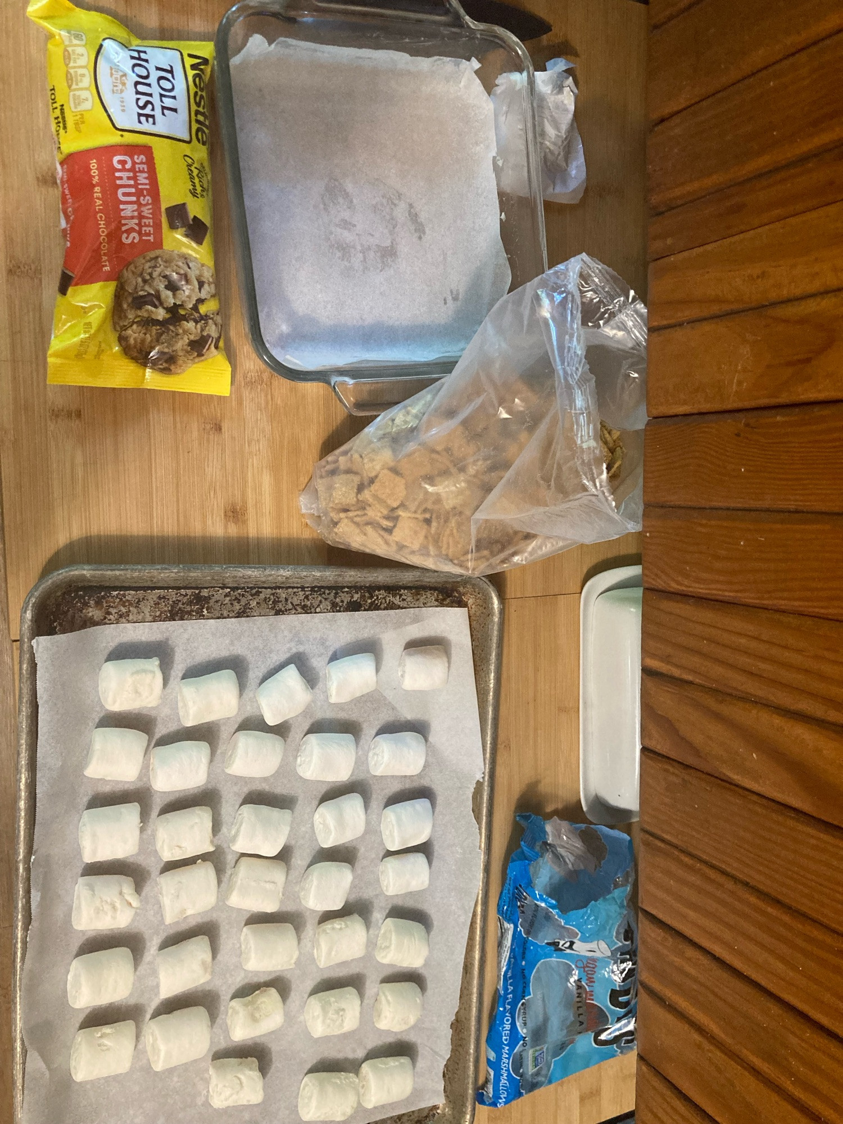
the blue marshmallow bag located at (x=562, y=959) grip opening: 3.7 in
